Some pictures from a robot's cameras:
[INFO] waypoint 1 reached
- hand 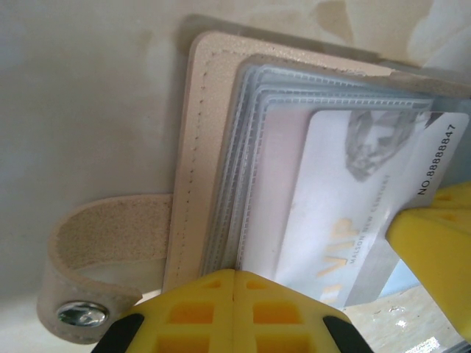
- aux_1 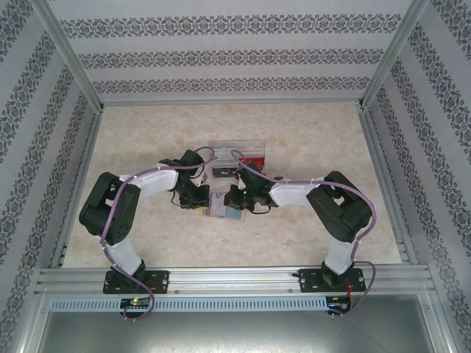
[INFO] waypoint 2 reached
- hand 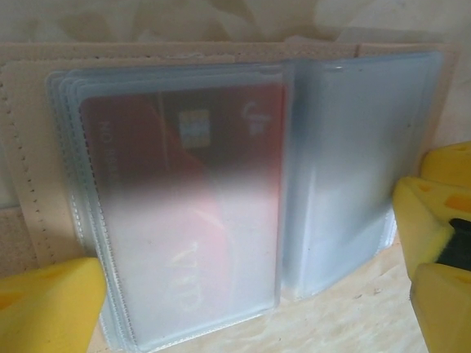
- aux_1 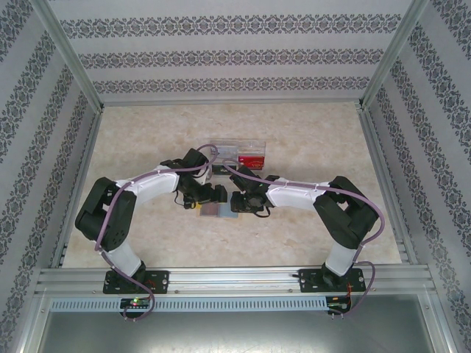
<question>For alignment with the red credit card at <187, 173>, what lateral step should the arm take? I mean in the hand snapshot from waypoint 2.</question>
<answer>0.020 metres to the left</answer>
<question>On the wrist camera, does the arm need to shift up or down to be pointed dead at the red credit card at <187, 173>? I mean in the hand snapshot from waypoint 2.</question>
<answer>Up</answer>
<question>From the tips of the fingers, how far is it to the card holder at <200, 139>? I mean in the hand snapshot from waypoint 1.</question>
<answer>Roughly 0.050 metres</answer>
